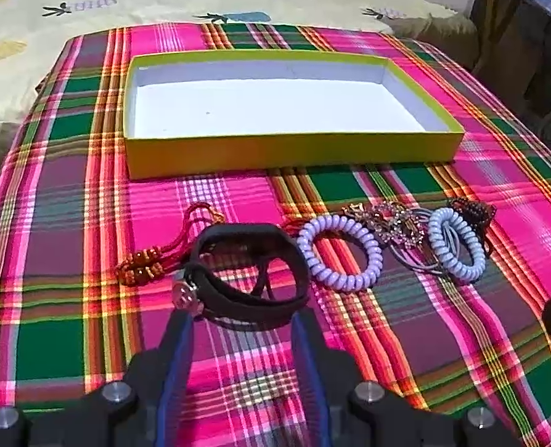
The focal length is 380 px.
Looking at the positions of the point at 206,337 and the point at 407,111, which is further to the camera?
the point at 407,111

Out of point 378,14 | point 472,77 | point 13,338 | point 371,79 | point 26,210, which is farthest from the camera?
point 378,14

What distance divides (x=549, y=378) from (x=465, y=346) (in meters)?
0.073

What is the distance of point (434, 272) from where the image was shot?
22.6cm

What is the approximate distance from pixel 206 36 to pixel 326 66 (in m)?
0.174

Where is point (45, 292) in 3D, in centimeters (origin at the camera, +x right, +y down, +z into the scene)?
(-12.3, 3.8, 17.5)

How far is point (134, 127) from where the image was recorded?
0.922ft

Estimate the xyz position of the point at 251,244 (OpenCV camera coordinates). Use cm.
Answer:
(-1.3, 1.2, 21.0)

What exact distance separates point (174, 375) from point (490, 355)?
0.188 meters

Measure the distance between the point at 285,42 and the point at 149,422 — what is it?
1.602ft

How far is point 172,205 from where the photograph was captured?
23.5 cm

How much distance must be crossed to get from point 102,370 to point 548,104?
1.580 m

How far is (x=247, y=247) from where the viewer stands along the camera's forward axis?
0.692 feet

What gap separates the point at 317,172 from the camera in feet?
0.920

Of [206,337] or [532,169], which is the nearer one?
[206,337]

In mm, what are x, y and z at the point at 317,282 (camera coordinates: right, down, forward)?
(24, 34, 212)

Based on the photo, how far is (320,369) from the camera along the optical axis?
90mm

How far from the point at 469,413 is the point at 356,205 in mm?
187

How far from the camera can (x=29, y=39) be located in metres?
0.592

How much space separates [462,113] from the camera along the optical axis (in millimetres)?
405

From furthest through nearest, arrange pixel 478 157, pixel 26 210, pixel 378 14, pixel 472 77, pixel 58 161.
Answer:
pixel 378 14 → pixel 472 77 → pixel 478 157 → pixel 58 161 → pixel 26 210

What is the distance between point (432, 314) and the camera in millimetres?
207

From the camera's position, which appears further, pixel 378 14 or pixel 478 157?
pixel 378 14
